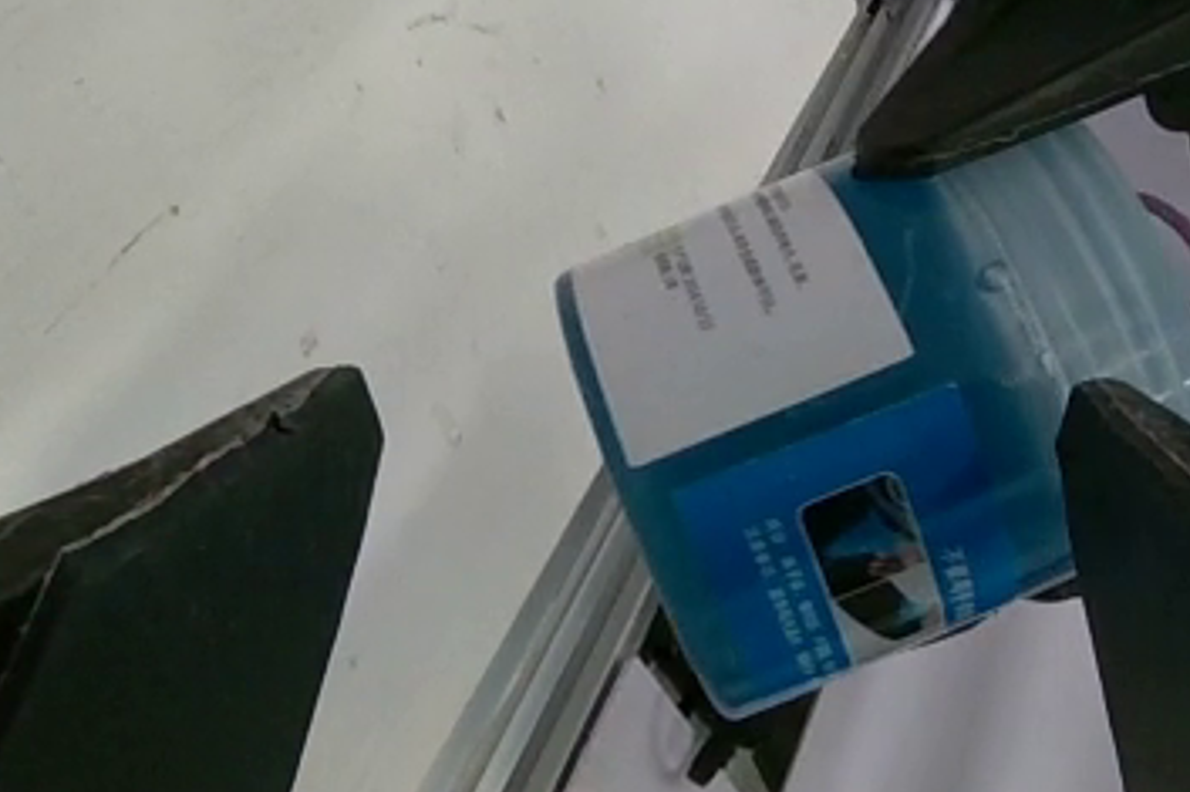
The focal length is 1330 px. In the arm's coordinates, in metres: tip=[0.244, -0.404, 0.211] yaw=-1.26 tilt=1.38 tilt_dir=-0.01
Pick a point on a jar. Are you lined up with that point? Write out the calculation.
Jar: pixel (837, 446)
Going straight down, the gripper lands at: (649, 411)
Offset right in the image ≈ 0.008 m
Offset up in the image ≈ -0.005 m
Image right, in the arm's axes = (cos(yaw), sin(yaw)) = (cos(-1.26), sin(-1.26)) = (0.306, -0.952)
Image up, in the arm's axes = (-sin(yaw), cos(yaw)) = (0.952, 0.306)
Move = offset right × image right + offset up × image up = 0.008 × (0.306, -0.952) + (-0.005) × (0.952, 0.306) = (-0.002, -0.009) m
Target = tip + move = (0.244, -0.404) + (-0.002, -0.009) = (0.242, -0.413) m
Length of the move = √((-0.002)² + (-0.009)²) = 0.009 m
Lined up (within 0.02 m)? 0.009 < 0.02, so yes
